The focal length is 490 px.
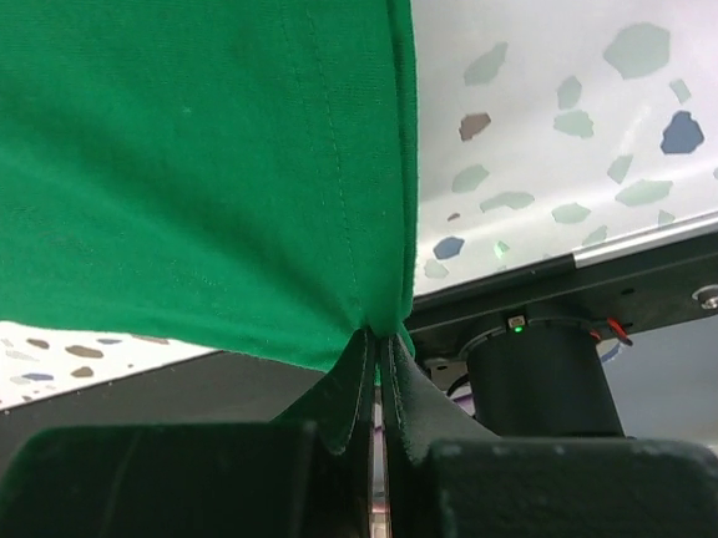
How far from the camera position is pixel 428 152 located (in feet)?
0.506

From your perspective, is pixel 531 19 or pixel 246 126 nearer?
pixel 531 19

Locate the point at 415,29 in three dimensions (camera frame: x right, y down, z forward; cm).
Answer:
(1.4, -5.9, 12.0)

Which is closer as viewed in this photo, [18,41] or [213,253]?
[18,41]

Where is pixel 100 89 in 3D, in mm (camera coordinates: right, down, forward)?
(-67, -47, 130)

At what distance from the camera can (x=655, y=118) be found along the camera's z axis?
147mm

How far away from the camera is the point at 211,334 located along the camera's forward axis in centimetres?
23.1

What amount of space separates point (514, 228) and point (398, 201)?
60 mm

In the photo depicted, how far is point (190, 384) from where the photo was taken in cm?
30.3

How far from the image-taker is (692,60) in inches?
5.10

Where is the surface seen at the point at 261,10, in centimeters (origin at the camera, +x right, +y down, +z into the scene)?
(-2.2, -5.9, 11.3)

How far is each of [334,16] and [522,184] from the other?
89 mm

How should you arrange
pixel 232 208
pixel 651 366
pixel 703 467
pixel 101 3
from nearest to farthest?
pixel 703 467
pixel 101 3
pixel 232 208
pixel 651 366

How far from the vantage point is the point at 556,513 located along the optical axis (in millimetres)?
29

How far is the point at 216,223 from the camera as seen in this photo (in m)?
0.171

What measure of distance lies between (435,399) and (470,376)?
0.146 metres

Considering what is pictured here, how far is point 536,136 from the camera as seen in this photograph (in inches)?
5.93

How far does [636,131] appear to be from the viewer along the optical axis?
0.151 metres

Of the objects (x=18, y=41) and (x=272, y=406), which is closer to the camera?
(x=18, y=41)

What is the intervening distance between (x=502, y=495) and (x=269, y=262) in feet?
0.541

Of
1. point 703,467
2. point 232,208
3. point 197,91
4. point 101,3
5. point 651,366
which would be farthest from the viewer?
point 651,366

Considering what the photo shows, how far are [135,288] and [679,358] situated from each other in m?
0.338

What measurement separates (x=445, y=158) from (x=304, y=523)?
0.137 metres
